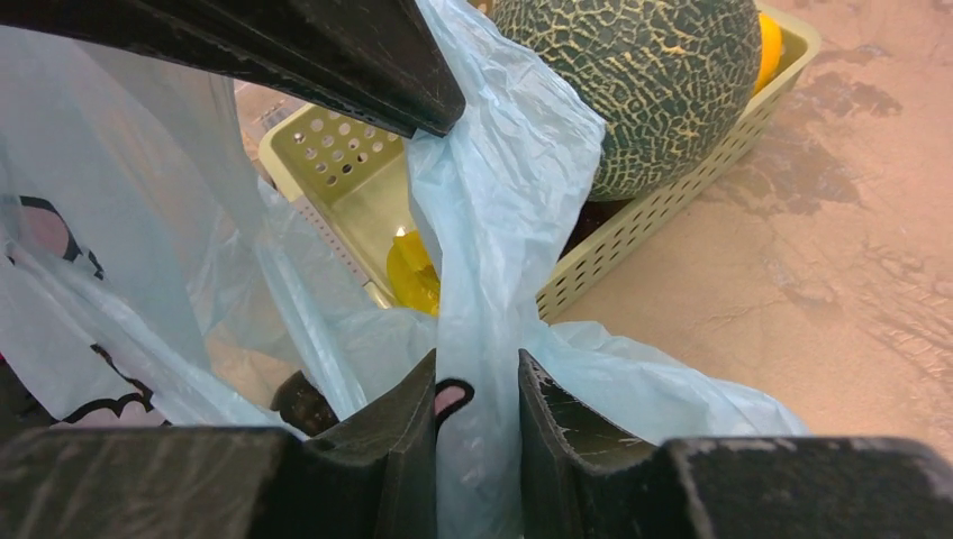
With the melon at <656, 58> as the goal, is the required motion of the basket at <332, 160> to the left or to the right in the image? right
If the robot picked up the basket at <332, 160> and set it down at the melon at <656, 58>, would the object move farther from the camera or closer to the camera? closer
